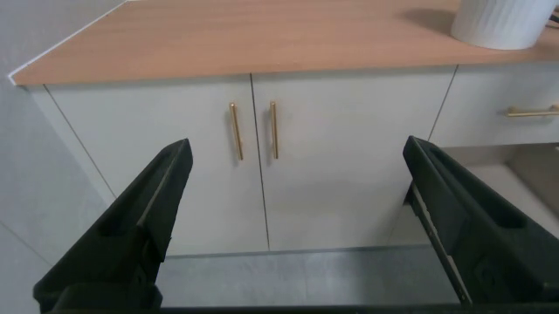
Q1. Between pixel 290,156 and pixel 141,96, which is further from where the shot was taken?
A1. Pixel 290,156.

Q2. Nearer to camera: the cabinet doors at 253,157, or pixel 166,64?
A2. Pixel 166,64.

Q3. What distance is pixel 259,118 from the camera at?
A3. 61 cm.

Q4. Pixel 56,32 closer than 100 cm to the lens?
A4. Yep.

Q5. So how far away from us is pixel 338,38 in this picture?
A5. 61 cm.

